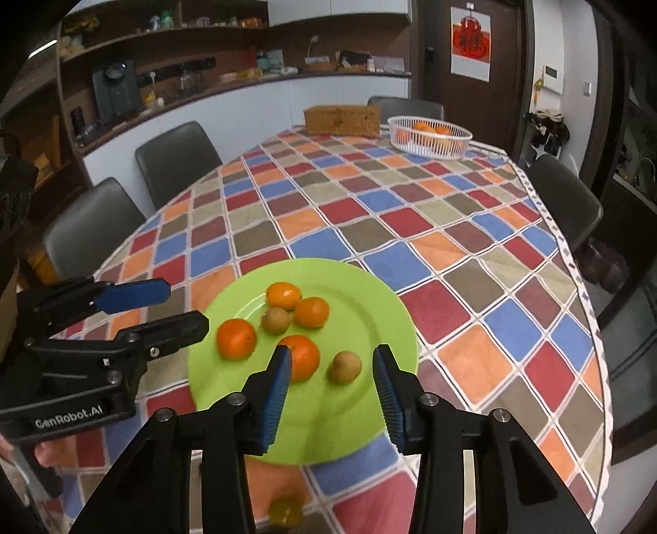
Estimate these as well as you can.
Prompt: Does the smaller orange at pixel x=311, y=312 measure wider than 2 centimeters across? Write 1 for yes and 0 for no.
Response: 1

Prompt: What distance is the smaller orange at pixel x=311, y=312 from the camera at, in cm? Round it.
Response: 23 centimeters

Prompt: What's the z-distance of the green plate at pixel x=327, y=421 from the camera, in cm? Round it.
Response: 18 centimeters

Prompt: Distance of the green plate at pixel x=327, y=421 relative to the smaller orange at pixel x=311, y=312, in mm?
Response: 100 millimeters

